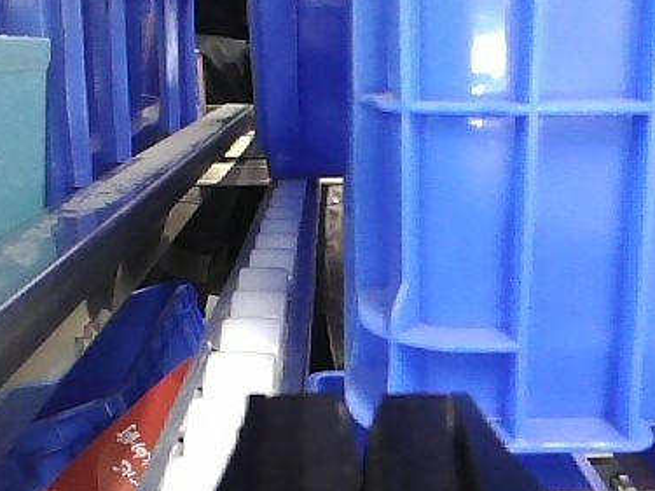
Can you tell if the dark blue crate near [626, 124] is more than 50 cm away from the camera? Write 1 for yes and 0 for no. 0
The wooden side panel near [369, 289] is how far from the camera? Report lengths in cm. not in frame
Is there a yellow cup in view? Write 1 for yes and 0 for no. 0
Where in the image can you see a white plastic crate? can't see any white plastic crate
